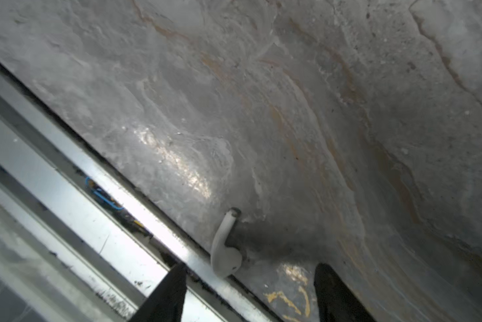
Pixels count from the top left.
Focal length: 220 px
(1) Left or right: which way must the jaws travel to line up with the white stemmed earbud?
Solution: left
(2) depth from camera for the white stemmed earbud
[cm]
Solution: 11.7 centimeters
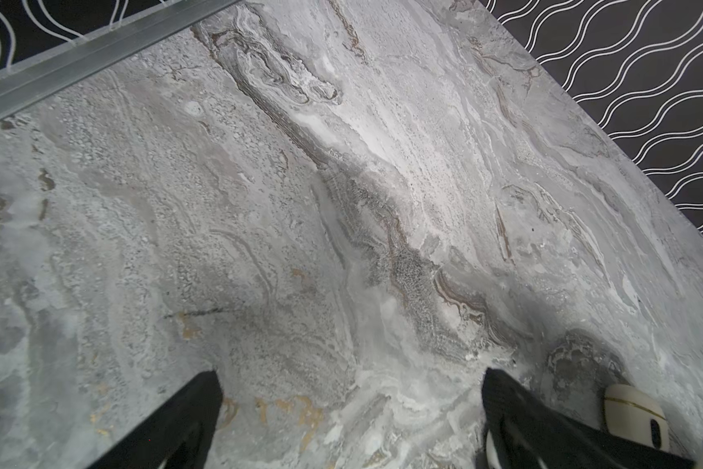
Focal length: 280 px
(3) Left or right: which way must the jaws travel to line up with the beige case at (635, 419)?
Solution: right
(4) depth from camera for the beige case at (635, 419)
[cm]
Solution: 21.7 centimeters
